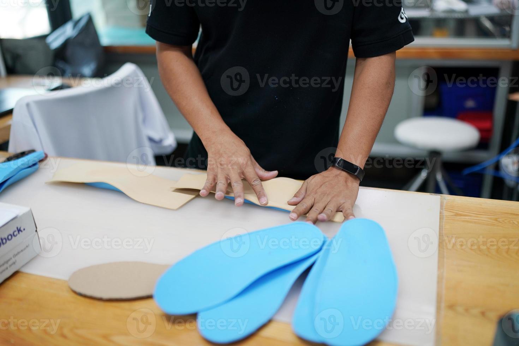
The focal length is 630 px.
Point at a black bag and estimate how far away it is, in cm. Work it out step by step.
Position in the image: (77, 48)
Opposite edges: (69, 21), (86, 76)
Apparent size = √((86 − 69)² + (76 − 21)²) = 58 px
Physical size ≈ 23.5 cm
Depth = focal length × physical size / apparent size = 630 × 23.5 / 58 = 255.3 cm
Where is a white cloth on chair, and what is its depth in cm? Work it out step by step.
Position in the image: (96, 121)
Opposite edges: (12, 124), (164, 118)
Apparent size = √((164 − 12)² + (124 − 118)²) = 152 px
Physical size ≈ 45.1 cm
Depth = focal length × physical size / apparent size = 630 × 45.1 / 152 = 186.9 cm
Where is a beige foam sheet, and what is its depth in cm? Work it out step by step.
Position in the image: (271, 187)
Opposite edges: (179, 179), (342, 215)
Apparent size = √((342 − 179)² + (215 − 179)²) = 167 px
Physical size ≈ 32.8 cm
Depth = focal length × physical size / apparent size = 630 × 32.8 / 167 = 123.7 cm
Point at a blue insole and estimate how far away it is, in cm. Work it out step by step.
Position in the image: (232, 267)
Opposite edges: (156, 299), (318, 230)
Apparent size = √((318 − 156)² + (299 − 230)²) = 176 px
Physical size ≈ 28.7 cm
Depth = focal length × physical size / apparent size = 630 × 28.7 / 176 = 102.7 cm
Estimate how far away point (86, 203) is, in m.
1.224
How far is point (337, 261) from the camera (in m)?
1.032
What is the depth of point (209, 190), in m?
1.219
